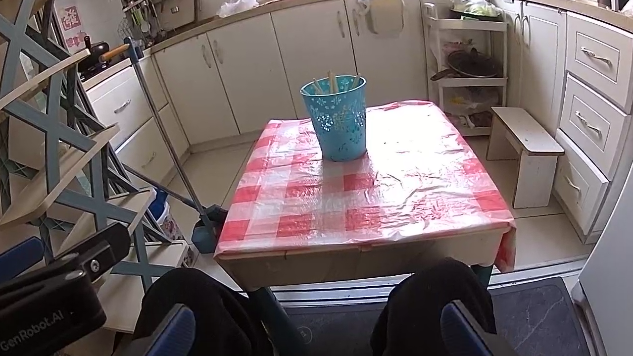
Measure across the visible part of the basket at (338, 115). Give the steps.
Physical span ≈ 10.9 cm
Edge pixels: (311, 118), (365, 118)
Span in the image = 365 - 311 = 54 px
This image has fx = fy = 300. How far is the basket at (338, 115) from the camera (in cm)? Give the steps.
Depth = focal length × physical span / span in the image = 300 × 10.9 / 54 = 60.6 cm
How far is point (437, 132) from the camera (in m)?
0.655
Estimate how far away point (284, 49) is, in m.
1.387
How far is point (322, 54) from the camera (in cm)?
139.6
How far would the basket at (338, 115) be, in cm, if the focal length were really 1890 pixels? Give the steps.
Depth = focal length × physical span / span in the image = 1890 × 10.9 / 54 = 381.5 cm
